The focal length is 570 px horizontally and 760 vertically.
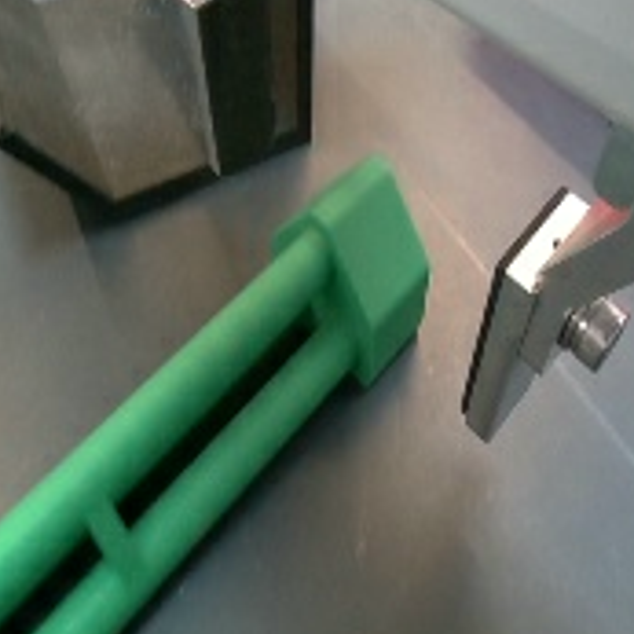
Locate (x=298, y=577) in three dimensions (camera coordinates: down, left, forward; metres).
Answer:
(0.047, 0.004, 0.136)

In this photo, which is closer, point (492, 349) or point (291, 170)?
point (492, 349)

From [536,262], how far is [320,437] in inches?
2.73

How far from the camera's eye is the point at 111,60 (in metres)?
0.241

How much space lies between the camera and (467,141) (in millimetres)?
229

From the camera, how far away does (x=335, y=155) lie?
222mm

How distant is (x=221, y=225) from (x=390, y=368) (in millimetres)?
72

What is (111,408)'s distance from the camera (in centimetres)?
16.0

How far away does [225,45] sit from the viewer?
0.163 m

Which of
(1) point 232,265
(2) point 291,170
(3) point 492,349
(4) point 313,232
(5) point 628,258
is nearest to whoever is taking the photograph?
(5) point 628,258

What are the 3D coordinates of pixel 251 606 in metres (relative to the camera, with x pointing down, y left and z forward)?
(0.051, 0.016, 0.132)

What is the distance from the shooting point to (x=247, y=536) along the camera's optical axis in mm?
141

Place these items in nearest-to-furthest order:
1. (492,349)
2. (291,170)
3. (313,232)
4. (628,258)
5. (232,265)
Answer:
(628,258) → (492,349) → (313,232) → (232,265) → (291,170)

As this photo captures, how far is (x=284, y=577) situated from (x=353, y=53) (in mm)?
186

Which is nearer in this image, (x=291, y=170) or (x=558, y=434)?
(x=558, y=434)

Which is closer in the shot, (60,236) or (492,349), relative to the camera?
(492,349)

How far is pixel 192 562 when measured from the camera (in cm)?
13.7

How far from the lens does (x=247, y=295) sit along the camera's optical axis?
0.139 meters

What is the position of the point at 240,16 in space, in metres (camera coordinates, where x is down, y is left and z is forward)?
(-0.062, 0.021, 0.161)

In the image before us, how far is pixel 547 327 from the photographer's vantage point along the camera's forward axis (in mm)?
111

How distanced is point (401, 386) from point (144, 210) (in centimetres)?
10.2

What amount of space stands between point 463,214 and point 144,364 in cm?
11.6
